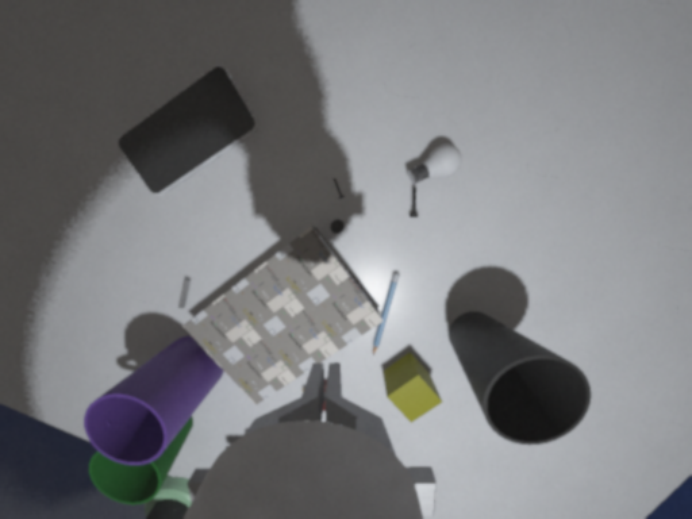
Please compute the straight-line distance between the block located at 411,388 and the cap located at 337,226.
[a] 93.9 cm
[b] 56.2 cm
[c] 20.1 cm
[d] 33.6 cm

c

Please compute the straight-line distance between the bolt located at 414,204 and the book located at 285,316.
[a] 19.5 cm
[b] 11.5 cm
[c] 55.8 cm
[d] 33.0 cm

a

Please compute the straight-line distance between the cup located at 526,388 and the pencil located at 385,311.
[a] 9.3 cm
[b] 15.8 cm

b

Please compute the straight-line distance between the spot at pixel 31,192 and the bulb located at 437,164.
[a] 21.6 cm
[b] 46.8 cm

b

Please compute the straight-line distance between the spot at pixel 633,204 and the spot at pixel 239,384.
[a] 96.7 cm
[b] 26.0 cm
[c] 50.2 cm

c

